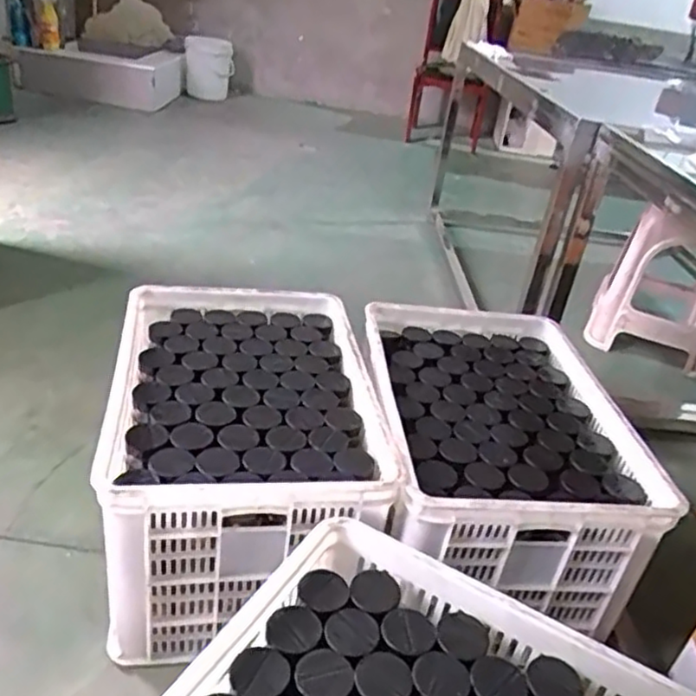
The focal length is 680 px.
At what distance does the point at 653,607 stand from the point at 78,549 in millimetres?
1187

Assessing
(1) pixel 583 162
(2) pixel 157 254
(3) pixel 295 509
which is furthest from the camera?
(2) pixel 157 254

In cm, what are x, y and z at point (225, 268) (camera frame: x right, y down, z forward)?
(-41.4, -26.8, 228.6)

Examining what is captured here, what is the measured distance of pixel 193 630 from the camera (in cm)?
102.9

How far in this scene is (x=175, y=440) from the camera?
1.006 metres

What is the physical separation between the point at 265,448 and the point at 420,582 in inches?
12.46

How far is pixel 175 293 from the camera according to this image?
1357 millimetres

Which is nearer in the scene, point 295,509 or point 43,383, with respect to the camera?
point 295,509

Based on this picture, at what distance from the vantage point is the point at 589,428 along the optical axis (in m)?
1.205

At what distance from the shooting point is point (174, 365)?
120.0 cm

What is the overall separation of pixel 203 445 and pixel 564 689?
1.899 feet

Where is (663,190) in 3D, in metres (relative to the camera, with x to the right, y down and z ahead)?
(0.544, -0.271, 1.164)

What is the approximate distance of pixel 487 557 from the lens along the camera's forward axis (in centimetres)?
99.5

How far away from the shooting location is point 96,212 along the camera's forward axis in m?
2.584

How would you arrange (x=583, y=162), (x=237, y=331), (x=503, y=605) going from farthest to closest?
(x=583, y=162)
(x=237, y=331)
(x=503, y=605)

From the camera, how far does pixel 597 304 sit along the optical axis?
2.119 m

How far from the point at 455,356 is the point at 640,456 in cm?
39.8

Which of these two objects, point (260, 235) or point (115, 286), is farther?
point (260, 235)

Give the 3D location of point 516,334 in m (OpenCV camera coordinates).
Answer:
(0.361, -0.029, 1.450)

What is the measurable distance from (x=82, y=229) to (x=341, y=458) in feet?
5.693

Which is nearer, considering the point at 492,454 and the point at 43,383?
the point at 492,454

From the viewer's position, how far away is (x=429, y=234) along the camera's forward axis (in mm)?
2703

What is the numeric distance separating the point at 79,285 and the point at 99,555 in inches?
44.66
